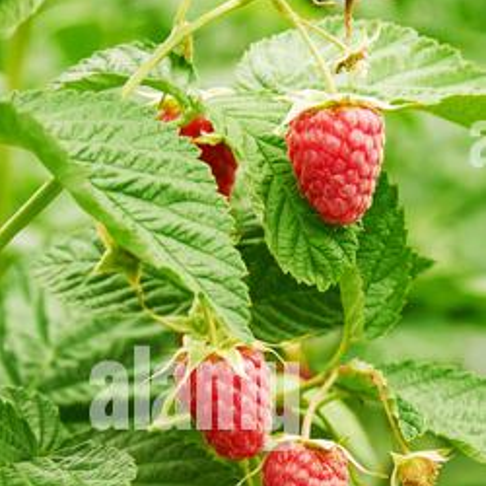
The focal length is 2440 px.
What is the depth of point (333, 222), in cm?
49.8
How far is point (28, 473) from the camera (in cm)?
50.6
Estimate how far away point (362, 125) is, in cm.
49.2
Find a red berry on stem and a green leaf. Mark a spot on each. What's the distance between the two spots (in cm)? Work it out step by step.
Red berry on stem: pixel (337, 160), depth ~ 48.6 cm
Green leaf: pixel (123, 183), depth ~ 47.0 cm
Offset in the image plane ~ 4.3 cm
Depth offset = 48.6 - 47.0 = 1.6 cm
Distance = sqrt(offset in the image plane**2 + depth offset**2) = sqrt(4.3**2 + 1.6**2) = 4.6 cm
